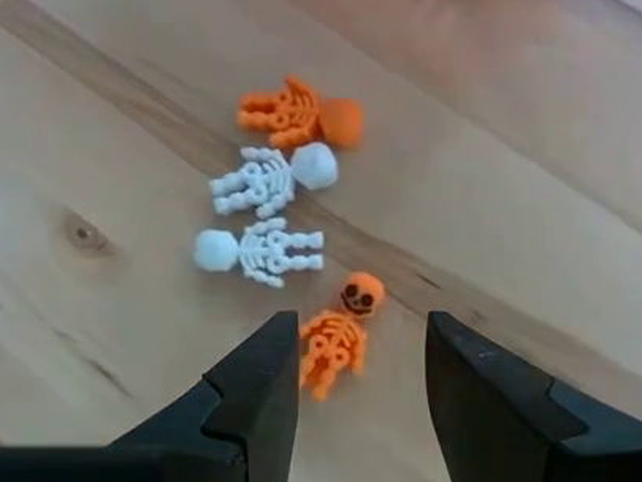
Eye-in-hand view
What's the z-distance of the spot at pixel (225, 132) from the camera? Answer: 152 millimeters.
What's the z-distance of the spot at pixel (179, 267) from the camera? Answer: 149 millimeters.
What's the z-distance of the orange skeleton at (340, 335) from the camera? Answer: 133 millimeters.
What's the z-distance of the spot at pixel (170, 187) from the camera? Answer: 152 millimeters.
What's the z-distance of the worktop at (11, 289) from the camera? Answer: 151 millimeters.
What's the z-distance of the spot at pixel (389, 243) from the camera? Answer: 145 millimeters.
